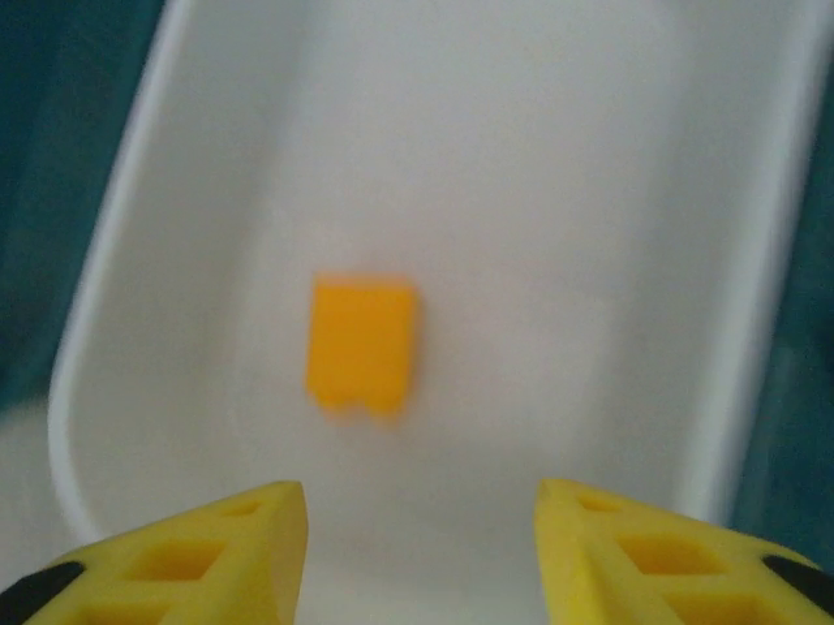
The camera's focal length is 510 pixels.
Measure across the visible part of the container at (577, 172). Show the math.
Physical span ≈ 21.4 cm
Edge pixels: (73, 312), (773, 312)
Apparent span = 773 - 73 = 700 px
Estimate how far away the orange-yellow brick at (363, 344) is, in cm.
15.9
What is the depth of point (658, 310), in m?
0.174
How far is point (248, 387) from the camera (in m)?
0.194
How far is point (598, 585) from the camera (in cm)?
6.3
